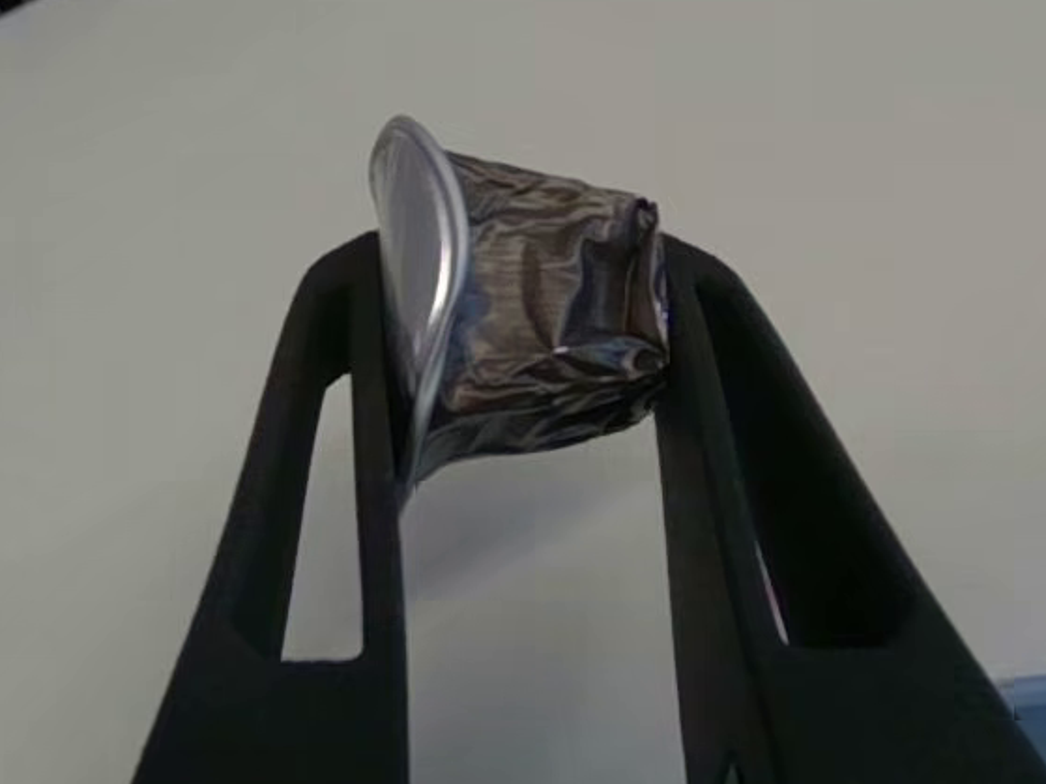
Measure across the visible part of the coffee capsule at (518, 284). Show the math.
Actual size ~ 2.5 cm
Opposite edges: (387, 303), (661, 265)
Size in the image = sqrt((661 - 387)**2 + (303 - 265)**2) = 277 px
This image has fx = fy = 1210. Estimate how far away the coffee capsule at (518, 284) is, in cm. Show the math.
Distance = focal length * actual size / size in the image = 1210 * 2.5 / 277 = 10.9 cm
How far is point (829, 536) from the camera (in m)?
0.089
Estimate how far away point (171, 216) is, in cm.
18.6
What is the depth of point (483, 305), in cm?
10.7
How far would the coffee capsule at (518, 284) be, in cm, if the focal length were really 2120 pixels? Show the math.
Distance = focal length * actual size / size in the image = 2120 * 2.5 / 277 = 19.1 cm
